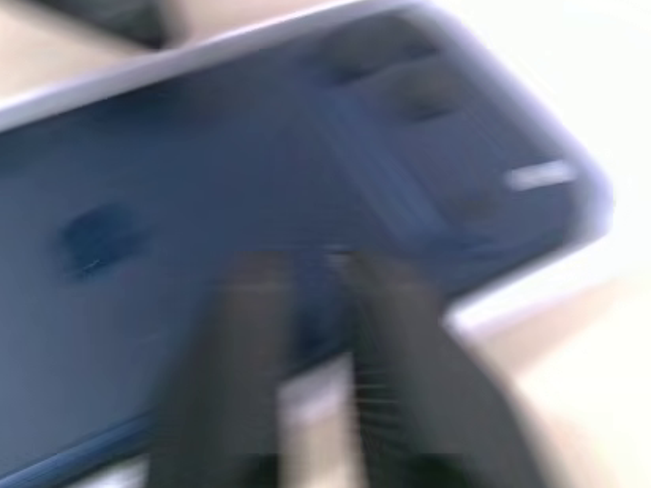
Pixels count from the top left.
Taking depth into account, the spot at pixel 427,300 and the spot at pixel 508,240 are 1.9 inches apart.
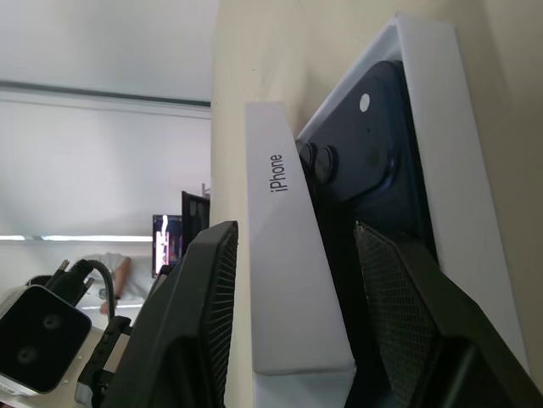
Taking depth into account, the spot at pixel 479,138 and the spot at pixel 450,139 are 0.4 inches apart.
